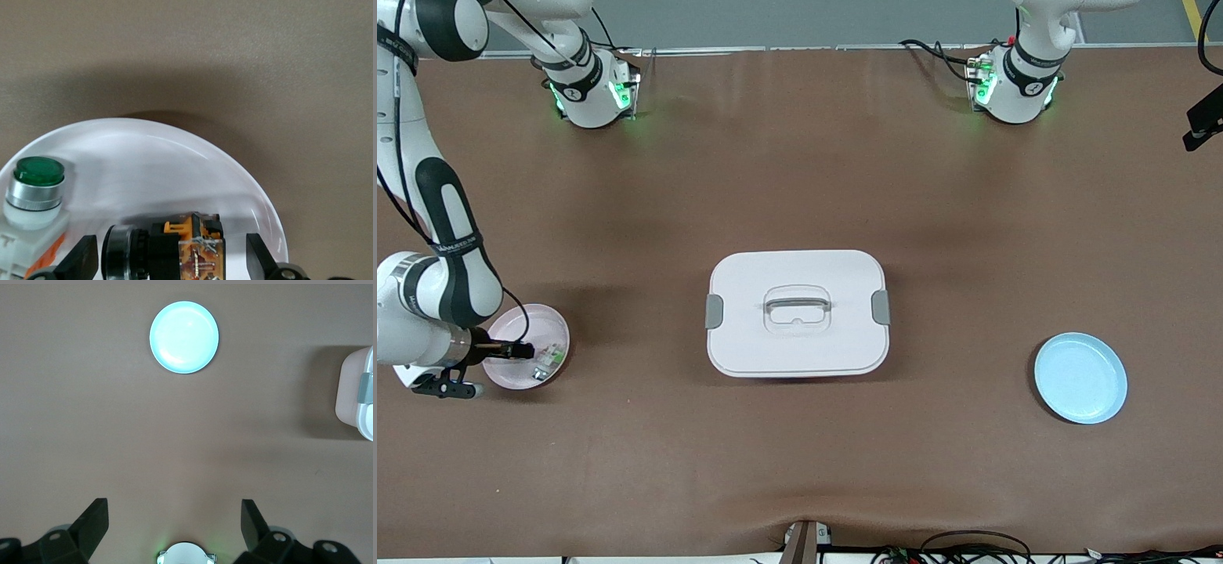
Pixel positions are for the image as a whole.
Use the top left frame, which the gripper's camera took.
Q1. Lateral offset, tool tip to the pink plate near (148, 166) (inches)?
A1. Left: 0.5 in.

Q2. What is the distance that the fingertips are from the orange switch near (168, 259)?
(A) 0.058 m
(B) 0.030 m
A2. (B) 0.030 m

